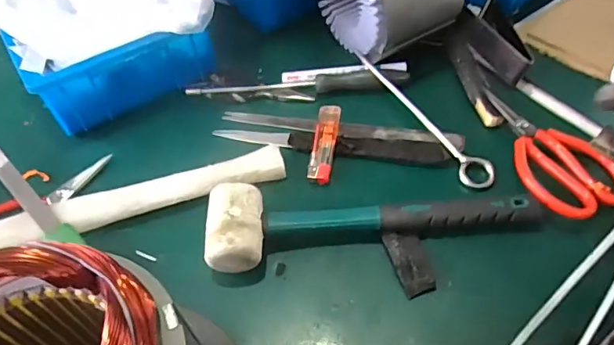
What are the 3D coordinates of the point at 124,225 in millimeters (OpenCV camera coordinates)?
(-172, 50, 464)

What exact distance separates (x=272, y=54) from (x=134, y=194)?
0.912 feet

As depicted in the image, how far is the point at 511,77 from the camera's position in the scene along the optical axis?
527 mm

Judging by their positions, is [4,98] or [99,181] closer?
[99,181]

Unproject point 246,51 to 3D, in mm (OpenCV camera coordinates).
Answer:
(-79, -157, 638)

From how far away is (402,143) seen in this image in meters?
0.501

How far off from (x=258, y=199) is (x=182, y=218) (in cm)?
8.5

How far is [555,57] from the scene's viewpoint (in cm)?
55.8

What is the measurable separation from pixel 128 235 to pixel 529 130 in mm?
394

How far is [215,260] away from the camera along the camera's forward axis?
401mm

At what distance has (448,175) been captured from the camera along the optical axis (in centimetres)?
47.1

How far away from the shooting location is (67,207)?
445 millimetres

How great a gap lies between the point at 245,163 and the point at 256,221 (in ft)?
0.279

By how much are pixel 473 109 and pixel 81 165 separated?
0.426 m

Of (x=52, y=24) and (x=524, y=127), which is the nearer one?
(x=524, y=127)

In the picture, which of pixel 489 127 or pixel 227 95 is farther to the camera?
pixel 227 95

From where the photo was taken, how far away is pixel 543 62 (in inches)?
22.10

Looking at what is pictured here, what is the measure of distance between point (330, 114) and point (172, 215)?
18.8 centimetres

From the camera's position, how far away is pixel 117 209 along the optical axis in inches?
17.81

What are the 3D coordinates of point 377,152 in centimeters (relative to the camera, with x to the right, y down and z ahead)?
(7.1, -2.0, 49.3)

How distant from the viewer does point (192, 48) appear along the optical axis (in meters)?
0.554

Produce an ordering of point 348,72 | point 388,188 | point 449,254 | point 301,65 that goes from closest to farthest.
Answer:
1. point 449,254
2. point 388,188
3. point 348,72
4. point 301,65

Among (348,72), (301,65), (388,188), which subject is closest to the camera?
(388,188)
